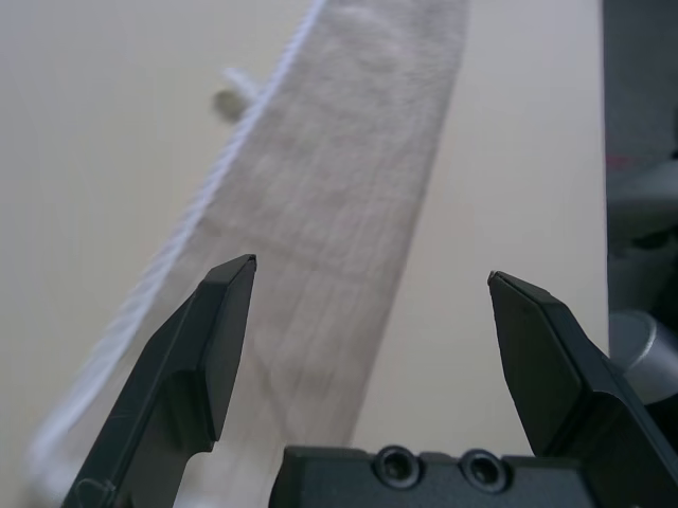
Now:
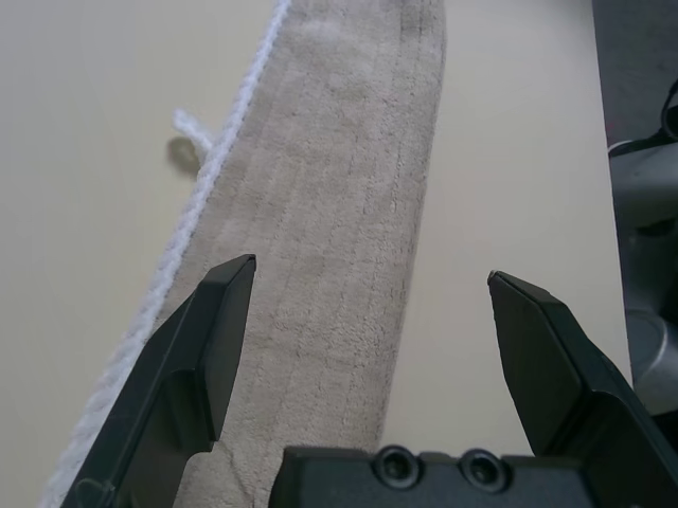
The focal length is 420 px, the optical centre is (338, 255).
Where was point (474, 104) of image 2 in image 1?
[488, 85]
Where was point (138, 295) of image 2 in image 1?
[180, 208]
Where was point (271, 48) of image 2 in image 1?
[314, 23]
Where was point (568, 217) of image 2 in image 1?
[563, 185]
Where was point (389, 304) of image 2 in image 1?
[394, 233]
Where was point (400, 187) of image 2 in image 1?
[415, 144]
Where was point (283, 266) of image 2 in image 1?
[306, 194]
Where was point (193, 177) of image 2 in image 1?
[236, 121]
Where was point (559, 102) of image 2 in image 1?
[566, 90]
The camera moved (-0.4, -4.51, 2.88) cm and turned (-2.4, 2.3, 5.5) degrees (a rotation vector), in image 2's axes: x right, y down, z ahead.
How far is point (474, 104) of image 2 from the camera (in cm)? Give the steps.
Match in image 1: (488, 85)
Lens distortion: small
Corrected for the turn = (488, 85) rotated by (2.4, -2.3, -5.5) degrees = (454, 54)
Disparity in y = 54 - 104 = -50 px
Pixels from centre = 54 - 255 = -201 px
Depth = (focal length × move down - pixels from centre × move ahead) / disparity = (420 × (-4.51) - (-201) × 2.88) / (-50) = (-1894.2 - (-578.88)) / (-50) = -1315.32 / (-50) = 26.3 cm
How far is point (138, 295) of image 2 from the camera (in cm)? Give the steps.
Match in image 1: (180, 208)
Lens distortion: small
Corrected for the turn = (180, 208) rotated by (2.4, -2.3, -5.5) degrees = (155, 206)
Disparity in y = 206 - 295 = -89 px
Pixels from centre = 206 - 255 = -49 px
Depth = (focal length × move down - pixels from centre × move ahead) / disparity = (420 × (-4.51) - (-49) × 2.88) / (-89) = (-1894.2 - (-141.12)) / (-89) = -1753.08 / (-89) = 19.7 cm
